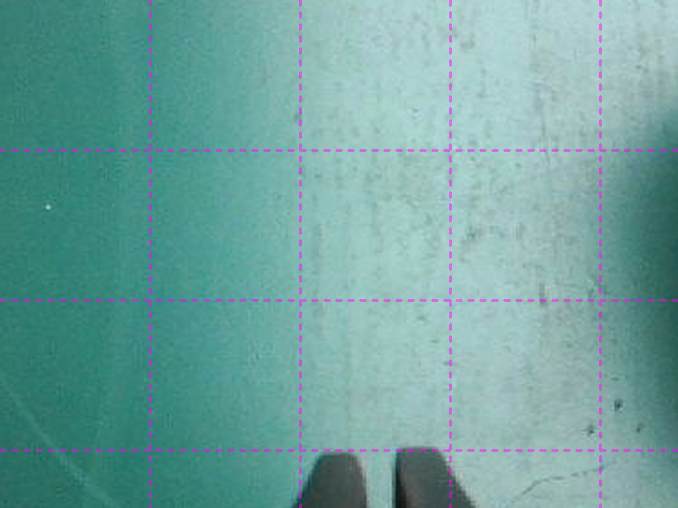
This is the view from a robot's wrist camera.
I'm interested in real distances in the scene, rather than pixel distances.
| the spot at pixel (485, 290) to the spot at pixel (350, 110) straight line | 8.4 cm. |
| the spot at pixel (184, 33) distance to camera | 34.1 cm. |
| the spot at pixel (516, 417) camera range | 30.6 cm. |
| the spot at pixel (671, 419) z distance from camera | 30.9 cm. |
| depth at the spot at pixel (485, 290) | 31.9 cm. |
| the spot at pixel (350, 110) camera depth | 33.6 cm. |
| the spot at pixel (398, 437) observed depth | 30.2 cm. |
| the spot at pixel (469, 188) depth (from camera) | 33.0 cm. |
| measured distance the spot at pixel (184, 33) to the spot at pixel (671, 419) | 22.4 cm. |
